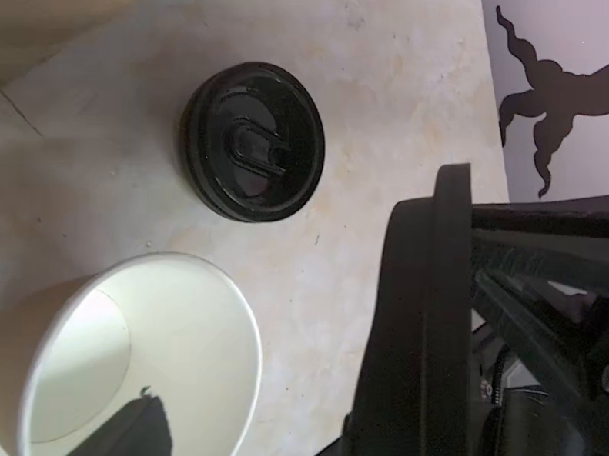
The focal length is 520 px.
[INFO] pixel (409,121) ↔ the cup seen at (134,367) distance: 309mm
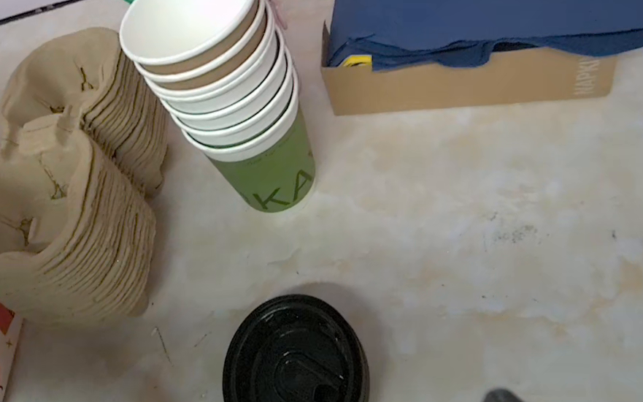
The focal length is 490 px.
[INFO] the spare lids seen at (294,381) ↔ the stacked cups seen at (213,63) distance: 193mm
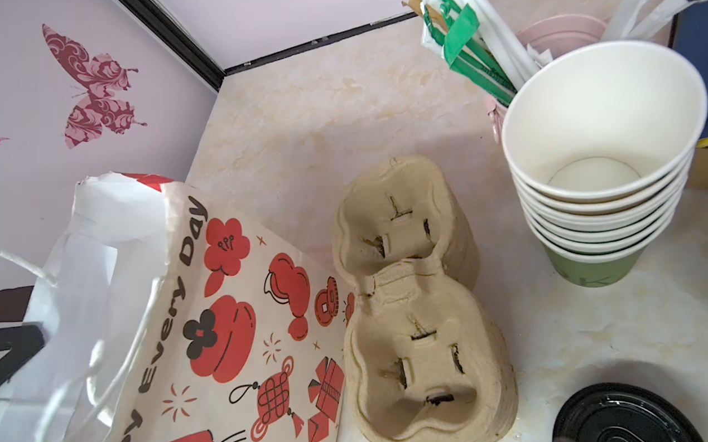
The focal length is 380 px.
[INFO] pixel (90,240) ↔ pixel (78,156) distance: 484mm
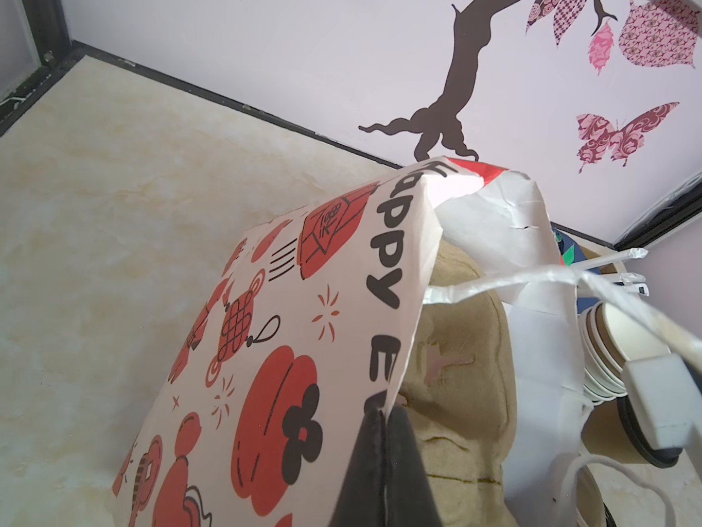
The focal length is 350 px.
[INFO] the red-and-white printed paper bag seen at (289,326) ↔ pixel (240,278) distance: 69mm
